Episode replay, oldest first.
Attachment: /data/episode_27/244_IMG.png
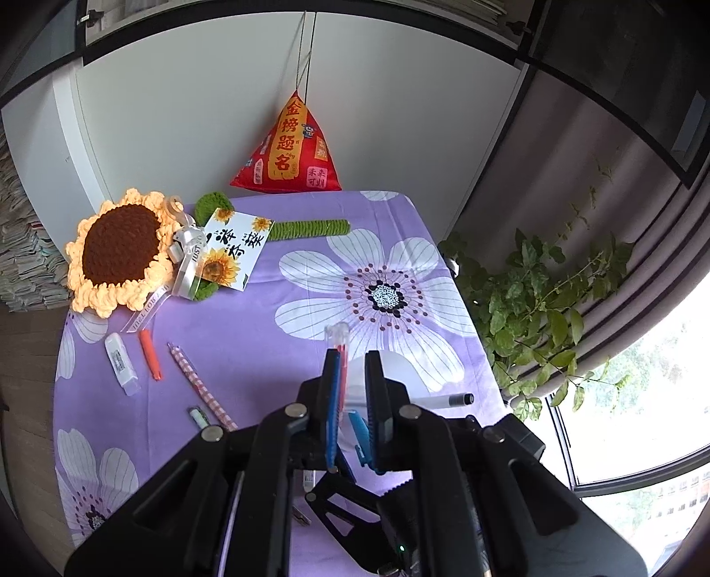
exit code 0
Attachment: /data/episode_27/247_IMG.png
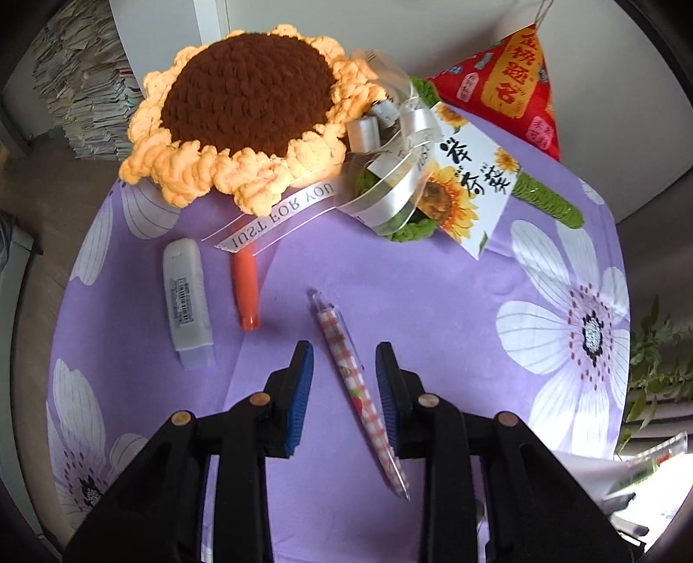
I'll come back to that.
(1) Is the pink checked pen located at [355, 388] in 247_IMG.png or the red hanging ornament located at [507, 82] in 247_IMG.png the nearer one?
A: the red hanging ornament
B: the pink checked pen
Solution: B
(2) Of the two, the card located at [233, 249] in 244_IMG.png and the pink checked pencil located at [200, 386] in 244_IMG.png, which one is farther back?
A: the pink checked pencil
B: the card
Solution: B
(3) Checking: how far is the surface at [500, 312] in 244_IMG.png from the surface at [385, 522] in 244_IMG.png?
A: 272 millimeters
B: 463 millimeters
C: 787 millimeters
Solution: B
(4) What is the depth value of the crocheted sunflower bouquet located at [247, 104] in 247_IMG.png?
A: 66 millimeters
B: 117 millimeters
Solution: B
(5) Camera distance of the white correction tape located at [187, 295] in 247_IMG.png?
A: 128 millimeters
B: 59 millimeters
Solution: A
